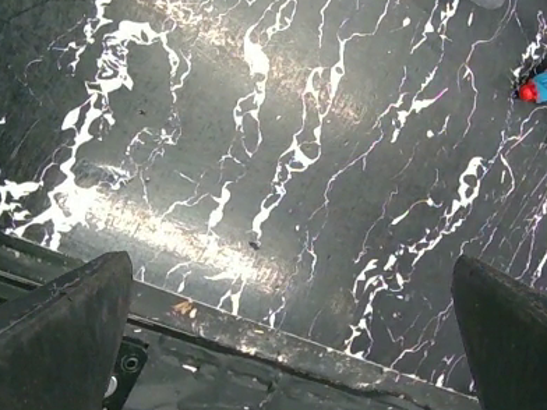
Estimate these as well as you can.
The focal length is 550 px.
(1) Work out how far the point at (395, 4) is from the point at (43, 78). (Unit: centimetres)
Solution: Approximately 24.9 cm.
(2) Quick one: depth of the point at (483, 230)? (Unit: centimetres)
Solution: Roughly 48.3 cm.
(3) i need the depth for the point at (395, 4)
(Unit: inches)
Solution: Its depth is about 15.7 in.
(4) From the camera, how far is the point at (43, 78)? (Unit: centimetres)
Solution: Somewhere near 33.6 cm.
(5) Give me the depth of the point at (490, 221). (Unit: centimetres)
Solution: 48.3 cm from the camera.
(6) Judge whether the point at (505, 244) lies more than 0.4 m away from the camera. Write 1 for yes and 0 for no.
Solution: 1
